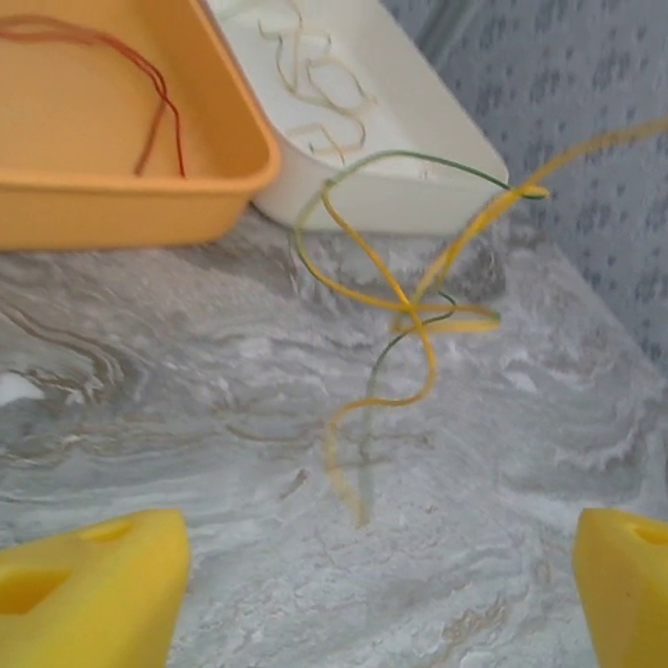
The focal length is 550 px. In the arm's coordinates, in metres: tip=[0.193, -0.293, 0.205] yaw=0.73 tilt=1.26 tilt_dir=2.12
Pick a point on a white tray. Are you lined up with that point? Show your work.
White tray: at (401, 195)
Going straight down, the gripper lands: below the picture
Gap right in the picture ≈ 0.085 m
Gap up in the picture ≈ 0.343 m
Picture right, in the arm's axes = (cos(yaw), sin(yaw)) = (cos(0.73), sin(0.73)) = (0.745, 0.667)
Picture up, in the arm's axes = (-sin(yaw), cos(yaw)) = (-0.667, 0.745)
Move = gap right · picture right + gap up · picture up = 0.085 · (0.745, 0.667) + 0.343 · (-0.667, 0.745) = (-0.165, 0.312) m
New position = tip + move = (0.193, -0.293) + (-0.165, 0.312) = (0.028, 0.019) m
Length of the move = √((-0.165)² + 0.312²) = 0.353 m
Lined up (within 0.02 m)? 0.353 ≥ 0.02, so no
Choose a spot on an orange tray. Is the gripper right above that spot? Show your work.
Orange tray: at (36, 128)
Going straight down, the gripper lands: below the picture
Gap right in the picture ≈ -0.164 m
Gap up in the picture ≈ 0.307 m
Picture right, in the arm's axes = (cos(yaw), sin(yaw)) = (cos(0.73), sin(0.73)) = (0.745, 0.667)
Picture up, in the arm's axes = (-sin(yaw), cos(yaw)) = (-0.667, 0.745)
Move = gap right · picture right + gap up · picture up = -0.164 · (0.745, 0.667) + 0.307 · (-0.667, 0.745) = (-0.327, 0.119) m
New position = tip + move = (0.193, -0.293) + (-0.327, 0.119) = (-0.134, -0.174) m
Length of the move = √((-0.327)² + 0.119²) = 0.348 m
Lined up (within 0.02 m)? 0.348 ≥ 0.02, so no
